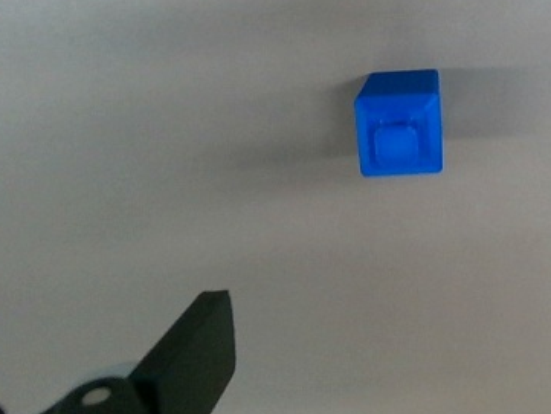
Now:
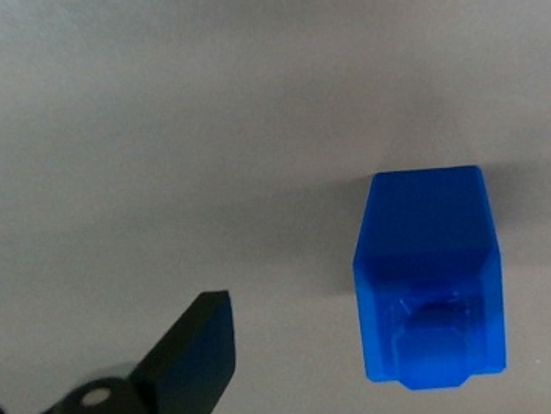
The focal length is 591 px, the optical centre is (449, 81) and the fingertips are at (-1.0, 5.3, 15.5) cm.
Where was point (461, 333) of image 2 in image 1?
[414, 134]
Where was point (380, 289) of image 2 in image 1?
[369, 112]
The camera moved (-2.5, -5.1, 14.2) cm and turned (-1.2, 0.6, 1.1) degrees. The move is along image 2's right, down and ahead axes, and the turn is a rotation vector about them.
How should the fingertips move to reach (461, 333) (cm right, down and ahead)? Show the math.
In image 1: (414, 134)
Lens distortion: small
With the camera's turn undone = (414, 134) rotated by (1.2, -0.6, -1.1) degrees = (409, 122)
Parallax in y = 122 - 333 = -211 px
Pixels from centre = 122 - 81 = 41 px
Depth = (focal length * move down - pixels from centre * move ahead) / parallax = (591 * (-5.1) - 41 * 14.2) / (-211) = (-3014.1 - 582.2) / (-211) = -3596.3 / (-211) = 17.0 cm
Right of the camera = (x - centre x) * depth / focal length = (461 - 449) * 17.0 / 591 = 0.3 cm
Down from the camera = (y - centre y) * depth / focal length = (333 - 81) * 17.0 / 591 = 7.2 cm
From the fingertips = (right, down, depth) - fingertips = (0.3, 7.2, 17.0) - (-1.0, 5.3, 15.5) = (1.3, 1.9, 1.5) cm
Between the fingers? no
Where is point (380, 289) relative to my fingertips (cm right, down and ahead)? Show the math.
In image 1: (369, 112)
Lens distortion: small
With the camera's turn undone = (369, 112) rotated by (1.2, -0.6, -1.1) degrees = (363, 101)
Parallax in y = 101 - 289 = -188 px
Pixels from centre = 101 - 81 = 20 px
Depth = (focal length * move down - pixels from centre * move ahead) / parallax = (591 * (-5.1) - 20 * 14.2) / (-188) = (-3014.1 - 284) / (-188) = -3298.1 / (-188) = 17.5 cm
Right of the camera = (x - centre x) * depth / focal length = (380 - 449) * 17.5 / 591 = -2.0 cm
Down from the camera = (y - centre y) * depth / focal length = (289 - 81) * 17.5 / 591 = 6.2 cm
From the fingertips = (right, down, depth) - fingertips = (-2.0, 6.2, 17.5) - (-1.0, 5.3, 15.5) = (-1.0, 0.9, 2.0) cm
Between the fingers? no
